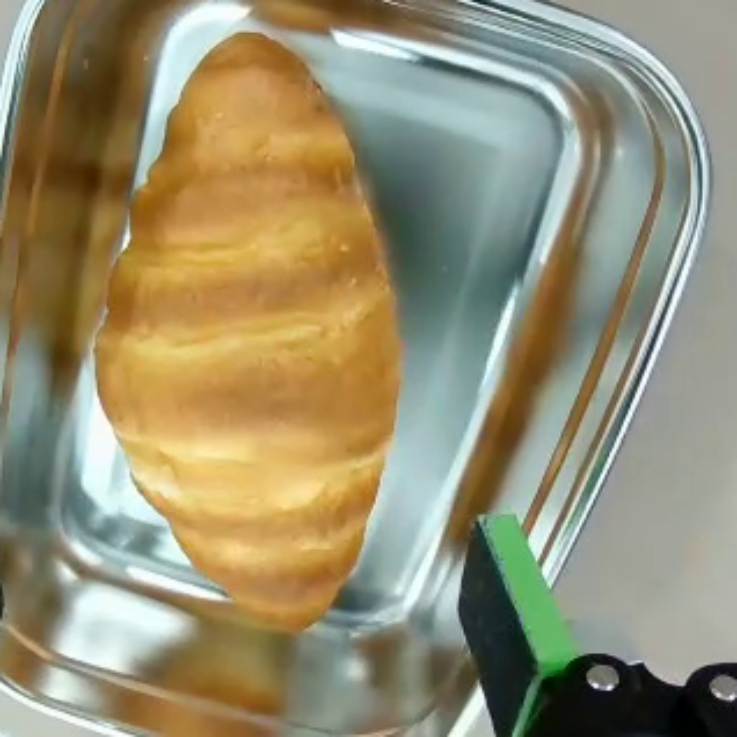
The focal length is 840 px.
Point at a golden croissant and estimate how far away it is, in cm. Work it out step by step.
Position in the image: (251, 316)
Edges: (107, 295), (399, 361)
Size in pixels = sqrt((399 - 107)^2 + (361 - 295)^2) = 299 px
Actual size: about 6.4 cm
Depth = focal length * actual size / size in pixels = 840 * 6.4 / 299 = 18.0 cm
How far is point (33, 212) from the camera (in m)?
0.17
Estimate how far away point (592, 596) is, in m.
0.22
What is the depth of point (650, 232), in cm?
14.4
